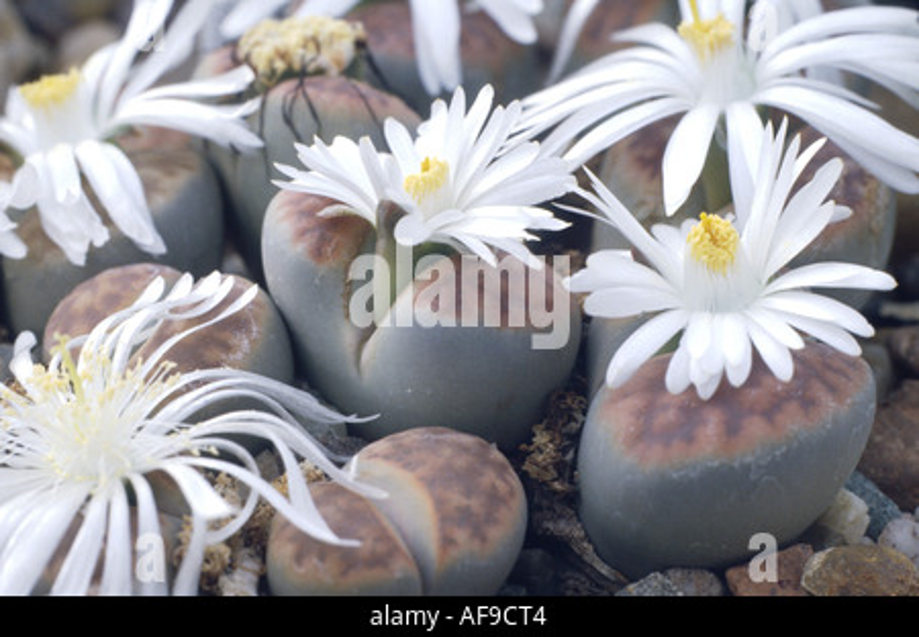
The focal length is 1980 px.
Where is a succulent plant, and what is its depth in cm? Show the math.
Pixel: (419, 346)
Opposite edges: (268, 268), (558, 386)
Span in the image = √((558 - 268)² + (386 - 268)²) = 313 px
Real span ≈ 3.0 cm
Depth = focal length × real span / span in the image = 1980 × 3.0 / 313 = 19.0 cm
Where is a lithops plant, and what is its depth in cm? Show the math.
Pixel: (726, 374)
Opposite edges: (672, 562), (783, 125)
Span in the image = √((783 - 672)² + (562 - 125)²) = 451 px
Real span ≈ 4.0 cm
Depth = focal length × real span / span in the image = 1980 × 4.0 / 451 = 17.6 cm
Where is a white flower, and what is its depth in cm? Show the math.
Pixel: (728, 280)
Opposite edges: (589, 313), (883, 272)
Span in the image = √((883 - 589)² + (313 - 272)²) = 297 px
Real span ≈ 2.7 cm
Depth = focal length × real span / span in the image = 1980 × 2.7 / 297 = 18.0 cm
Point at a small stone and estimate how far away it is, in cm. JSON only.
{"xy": [781, 574], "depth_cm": 17.9}
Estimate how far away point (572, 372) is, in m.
0.197
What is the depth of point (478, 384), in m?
0.187
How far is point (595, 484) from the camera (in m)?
0.181
